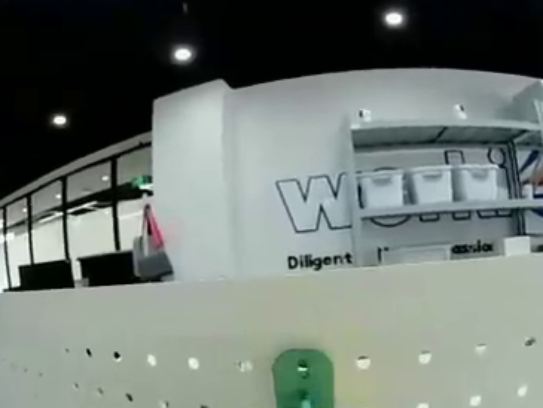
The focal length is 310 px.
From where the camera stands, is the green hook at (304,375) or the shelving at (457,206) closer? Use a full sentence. When the green hook at (304,375) and the shelving at (457,206) are compared by distance to the camera, the closer is the green hook.
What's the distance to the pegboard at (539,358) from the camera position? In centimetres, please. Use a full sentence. Relative to the camera, the pegboard at (539,358) sits at a depth of 8.9 centimetres.
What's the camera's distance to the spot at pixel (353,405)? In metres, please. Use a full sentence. The camera sees the spot at pixel (353,405) at a depth of 0.110 metres.
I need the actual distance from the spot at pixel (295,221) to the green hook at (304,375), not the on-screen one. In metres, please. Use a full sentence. The direct distance between the spot at pixel (295,221) and the green hook at (304,375) works out to 2.475 metres.
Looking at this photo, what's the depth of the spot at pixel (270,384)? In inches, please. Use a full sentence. Looking through the camera, the spot at pixel (270,384) is about 4.7 inches away.
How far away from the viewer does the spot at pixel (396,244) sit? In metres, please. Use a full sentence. The spot at pixel (396,244) lies at roughly 2.321 metres from the camera.
